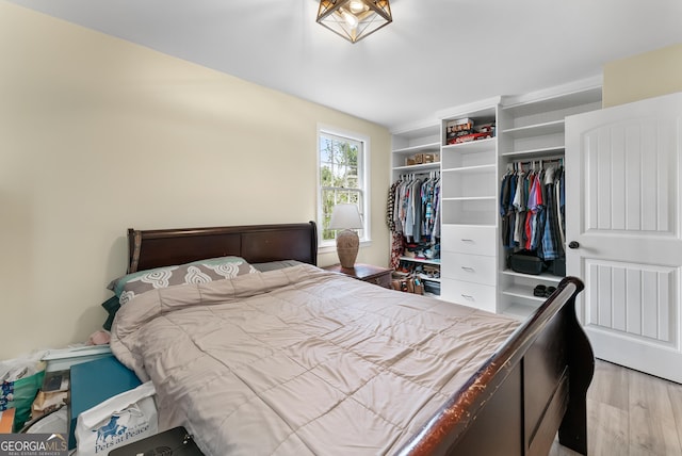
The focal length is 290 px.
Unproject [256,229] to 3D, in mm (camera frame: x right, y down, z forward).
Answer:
(-732, 14, 2535)

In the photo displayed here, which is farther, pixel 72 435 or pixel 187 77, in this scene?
pixel 187 77

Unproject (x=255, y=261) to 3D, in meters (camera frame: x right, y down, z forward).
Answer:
(-0.74, 0.29, 2.52)

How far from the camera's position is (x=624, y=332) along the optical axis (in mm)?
2158

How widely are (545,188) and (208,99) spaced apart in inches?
121

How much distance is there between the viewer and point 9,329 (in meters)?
1.60

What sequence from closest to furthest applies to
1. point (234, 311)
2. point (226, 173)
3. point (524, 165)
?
1. point (234, 311)
2. point (226, 173)
3. point (524, 165)

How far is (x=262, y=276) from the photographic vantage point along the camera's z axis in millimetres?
1994

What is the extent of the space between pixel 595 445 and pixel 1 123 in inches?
138

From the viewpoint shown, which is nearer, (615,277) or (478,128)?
(615,277)

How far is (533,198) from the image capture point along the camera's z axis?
109 inches

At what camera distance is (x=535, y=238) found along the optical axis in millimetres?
2816

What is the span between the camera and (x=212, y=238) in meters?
2.28

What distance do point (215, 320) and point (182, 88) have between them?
5.79ft

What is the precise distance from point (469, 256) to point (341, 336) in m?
2.41

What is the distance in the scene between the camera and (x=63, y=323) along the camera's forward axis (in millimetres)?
1751

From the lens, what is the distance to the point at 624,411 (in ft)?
5.60

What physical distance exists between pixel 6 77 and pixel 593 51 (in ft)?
12.1

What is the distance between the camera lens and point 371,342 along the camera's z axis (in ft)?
3.94

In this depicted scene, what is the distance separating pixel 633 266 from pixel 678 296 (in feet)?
0.90

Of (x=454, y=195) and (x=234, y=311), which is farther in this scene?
(x=454, y=195)

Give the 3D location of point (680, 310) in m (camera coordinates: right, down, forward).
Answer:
(2.24, 0.55, 1.94)

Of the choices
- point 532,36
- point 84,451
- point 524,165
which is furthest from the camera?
point 524,165
